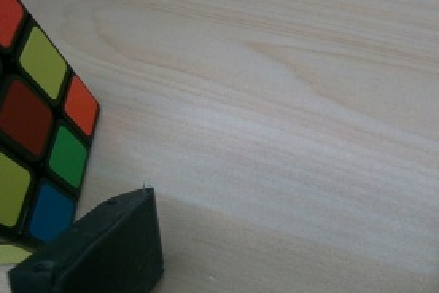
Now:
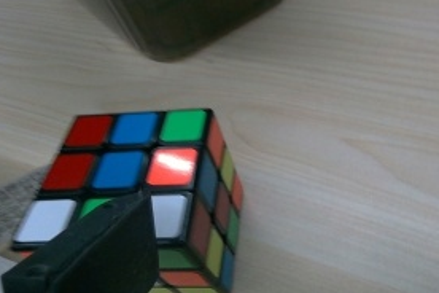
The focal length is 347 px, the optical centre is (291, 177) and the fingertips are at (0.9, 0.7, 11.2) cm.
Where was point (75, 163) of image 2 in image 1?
out of view
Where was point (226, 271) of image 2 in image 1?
[45, 219]
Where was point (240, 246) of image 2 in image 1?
[87, 186]
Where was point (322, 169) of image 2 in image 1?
[215, 81]
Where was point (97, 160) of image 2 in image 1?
out of view
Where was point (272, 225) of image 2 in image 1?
[136, 156]
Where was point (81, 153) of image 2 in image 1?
out of view
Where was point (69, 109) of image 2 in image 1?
out of view
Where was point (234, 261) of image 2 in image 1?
[76, 208]
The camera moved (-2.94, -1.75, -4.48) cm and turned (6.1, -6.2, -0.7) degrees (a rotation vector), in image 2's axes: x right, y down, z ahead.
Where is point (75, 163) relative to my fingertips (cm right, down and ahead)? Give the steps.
In image 1: out of view, so can't triangulate
Estimated depth ≈ 11.9 cm
Right of the camera = (x - centre x) × depth / focal length = (75 - 291) × 11.9 / 347 = -7.4 cm
Down from the camera = (y - centre y) × depth / focal length = (163 - 177) × 11.9 / 347 = -0.5 cm
Offset = (right, down, depth) - fingertips = (-7.4, -0.5, 11.9) - (0.9, 0.7, 11.2) = (-8.3, -1.2, 0.7) cm
Between the fingers? no
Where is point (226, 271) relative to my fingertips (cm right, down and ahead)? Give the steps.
In image 1: (45, 219)
Lens distortion: small
With the camera's turn undone = (45, 219) rotated by (-6.1, 6.2, 0.7) degrees = (93, 250)
Parallax in x = 93 - 226 = -133 px
Pixels from centre = 93 - 291 = -198 px
Depth = (focal length × move right - pixels from centre × move ahead) / parallax = (347 × (-2.94) - (-198) × (-4.48)) / (-133) = (-1020.18 - 887.04) / (-133) = -1907.22 / (-133) = 14.3 cm
Right of the camera = (x - centre x) × depth / focal length = (226 - 291) × 14.3 / 347 = -2.7 cm
Down from the camera = (y - centre y) × depth / focal length = (271 - 177) × 14.3 / 347 = 3.9 cm
Offset = (right, down, depth) - fingertips = (-2.7, 3.9, 14.3) - (0.9, 0.7, 11.2) = (-3.6, 3.2, 3.1) cm
Between the fingers? no
